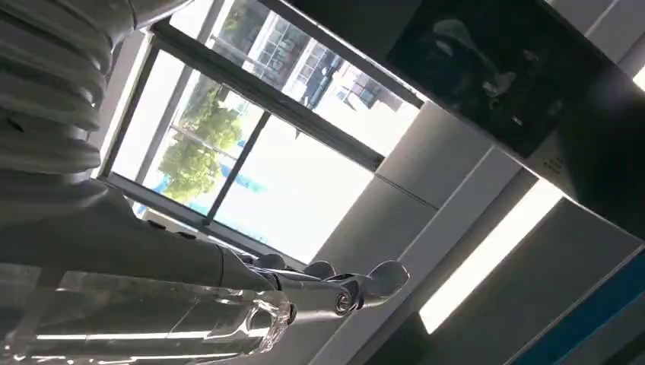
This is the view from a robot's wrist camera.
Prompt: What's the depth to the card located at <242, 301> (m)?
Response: Not visible.

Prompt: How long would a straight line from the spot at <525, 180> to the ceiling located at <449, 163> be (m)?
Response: 0.48

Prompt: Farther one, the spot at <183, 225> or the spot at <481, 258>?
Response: spot at <183, 225>

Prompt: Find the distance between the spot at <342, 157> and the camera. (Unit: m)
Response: 2.56

